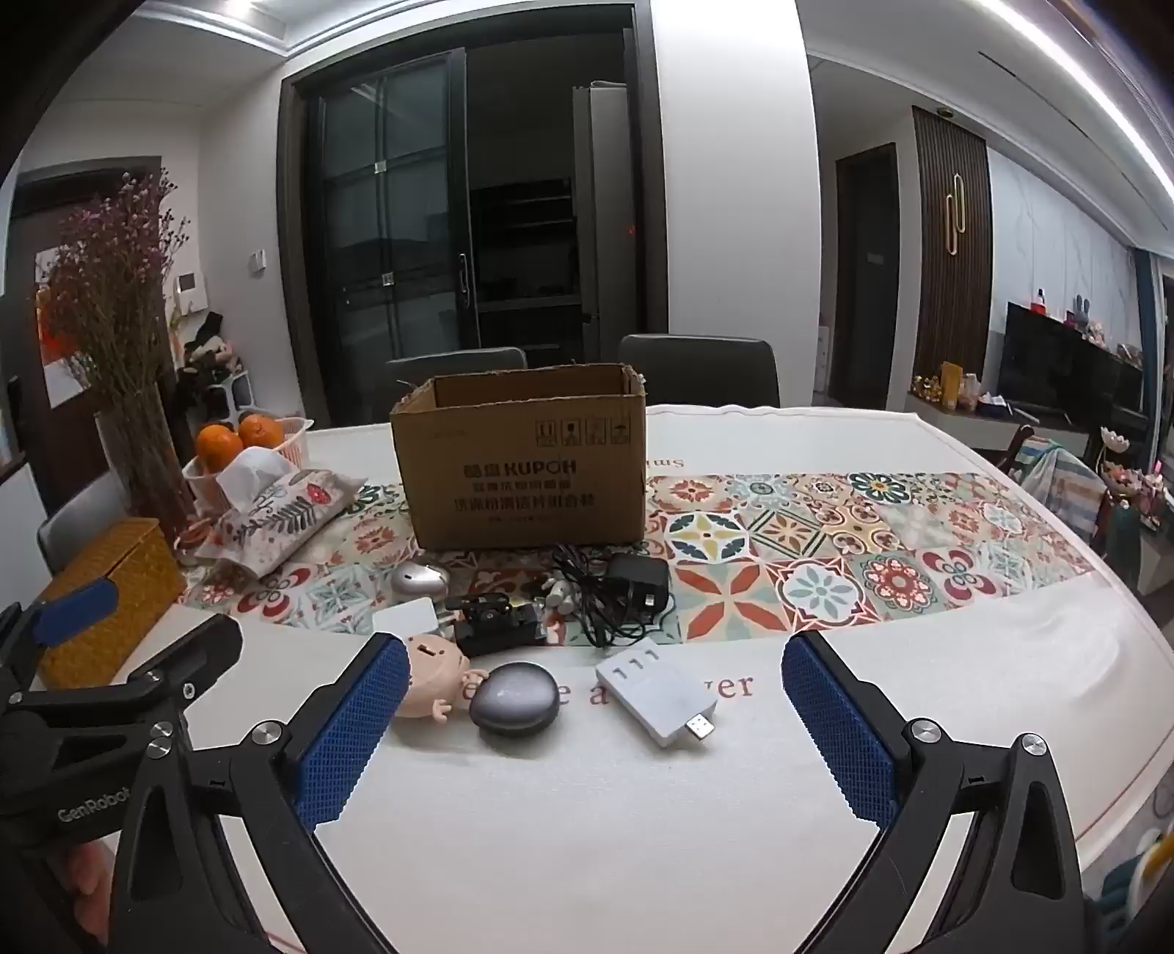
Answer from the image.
In mm, what is the displacement from the camera's optical center to the white adapter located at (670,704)? Use the axes x forward, y left, z up. -> (261, -48, -124)
What is the position of the white tissue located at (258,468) expressed in the camera frame? Axes: x forward, y left, z up. Answer in mm. -> (429, 399, 44)
